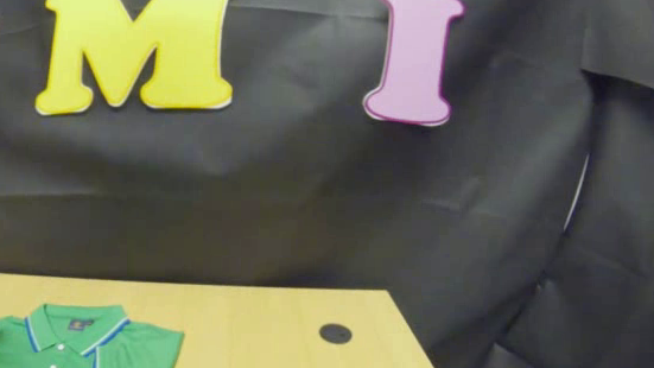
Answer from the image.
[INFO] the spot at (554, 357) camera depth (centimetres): 62.5
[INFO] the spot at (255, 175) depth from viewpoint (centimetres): 62.0
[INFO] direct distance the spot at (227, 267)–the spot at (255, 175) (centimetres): 20.6
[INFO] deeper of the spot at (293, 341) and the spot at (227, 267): spot at (227, 267)
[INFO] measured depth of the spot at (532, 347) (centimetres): 68.8
